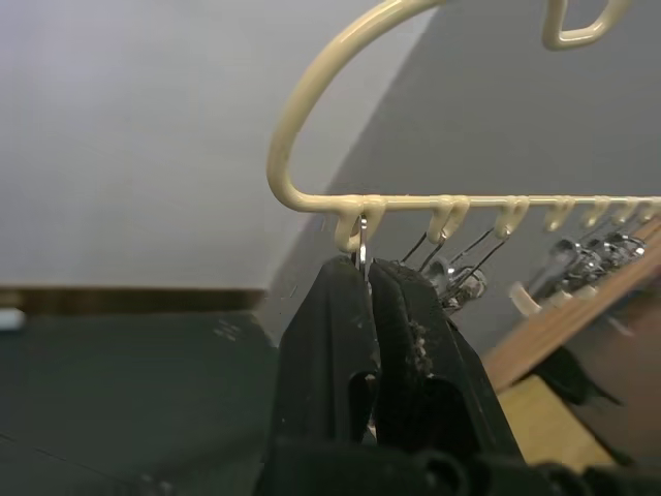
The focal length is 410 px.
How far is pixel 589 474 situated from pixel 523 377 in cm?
57.2

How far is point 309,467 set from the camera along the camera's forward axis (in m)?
0.05

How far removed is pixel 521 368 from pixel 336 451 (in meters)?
0.60

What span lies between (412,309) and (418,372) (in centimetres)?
1.3

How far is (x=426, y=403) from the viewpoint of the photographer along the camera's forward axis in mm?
63

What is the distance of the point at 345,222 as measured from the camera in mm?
98

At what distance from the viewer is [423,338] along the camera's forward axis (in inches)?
2.68

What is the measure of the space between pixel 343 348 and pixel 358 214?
41mm

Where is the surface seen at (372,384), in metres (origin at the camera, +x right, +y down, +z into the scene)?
(0.007, 0.021, 0.062)

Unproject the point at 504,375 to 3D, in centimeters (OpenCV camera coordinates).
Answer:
(25.5, 18.4, 57.8)

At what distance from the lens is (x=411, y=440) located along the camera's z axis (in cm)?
6.4

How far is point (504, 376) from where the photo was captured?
22.77 inches

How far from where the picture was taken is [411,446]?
0.211 ft

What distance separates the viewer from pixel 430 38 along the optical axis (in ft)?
2.82

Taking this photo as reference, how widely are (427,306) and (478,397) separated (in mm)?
18

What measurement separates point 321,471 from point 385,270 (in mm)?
46

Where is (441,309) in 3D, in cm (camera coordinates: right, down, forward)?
(2.1, 1.1, 7.4)

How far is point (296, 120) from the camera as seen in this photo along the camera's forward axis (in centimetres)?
8.2
